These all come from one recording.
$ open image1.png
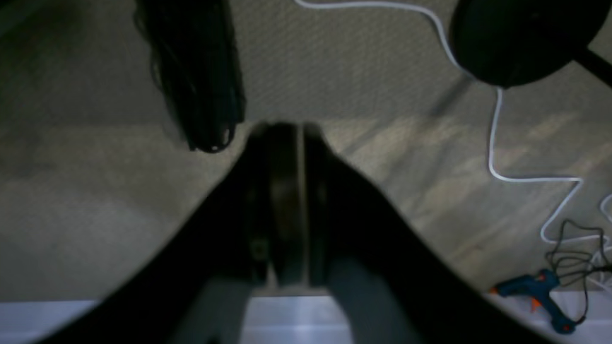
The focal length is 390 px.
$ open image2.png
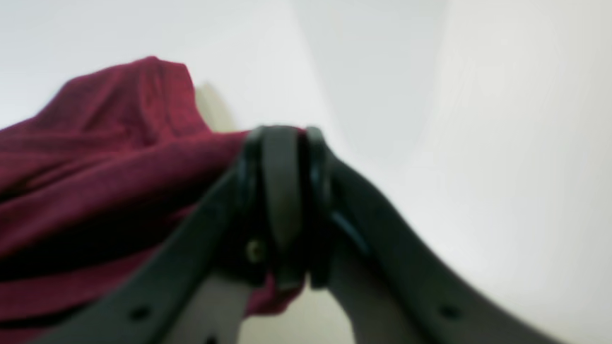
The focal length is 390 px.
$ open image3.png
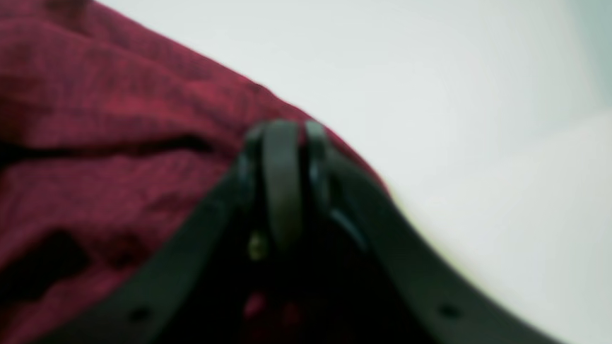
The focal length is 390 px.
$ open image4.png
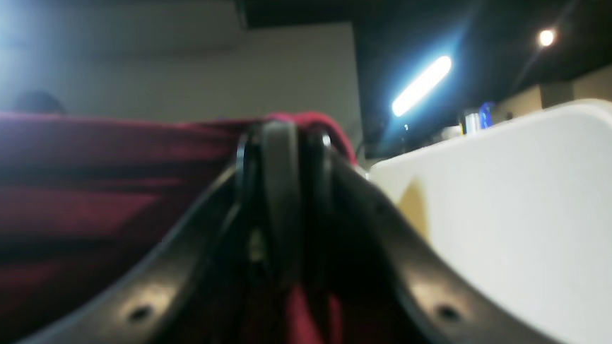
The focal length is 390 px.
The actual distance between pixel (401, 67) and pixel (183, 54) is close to 2273 millimetres.
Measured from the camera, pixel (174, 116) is 3540 millimetres away.
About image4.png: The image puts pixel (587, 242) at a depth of 384 millimetres.
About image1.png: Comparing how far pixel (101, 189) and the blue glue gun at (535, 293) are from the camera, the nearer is pixel (101, 189).
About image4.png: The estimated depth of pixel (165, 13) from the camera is 3219 millimetres.
